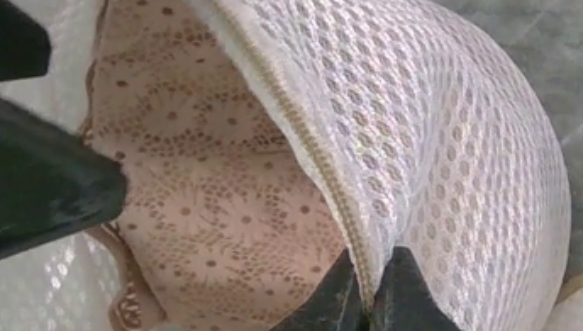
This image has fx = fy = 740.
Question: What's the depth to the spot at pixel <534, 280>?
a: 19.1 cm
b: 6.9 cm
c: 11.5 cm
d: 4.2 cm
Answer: a

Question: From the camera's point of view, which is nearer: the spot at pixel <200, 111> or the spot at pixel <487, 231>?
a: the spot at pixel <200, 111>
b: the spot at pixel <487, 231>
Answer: b

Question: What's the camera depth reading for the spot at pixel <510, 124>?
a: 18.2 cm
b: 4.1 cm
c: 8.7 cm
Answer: a

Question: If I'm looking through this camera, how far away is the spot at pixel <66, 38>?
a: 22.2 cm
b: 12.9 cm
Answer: a

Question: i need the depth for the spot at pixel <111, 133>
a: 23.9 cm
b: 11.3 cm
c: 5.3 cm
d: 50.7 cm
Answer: a

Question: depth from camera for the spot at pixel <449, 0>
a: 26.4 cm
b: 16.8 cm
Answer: a

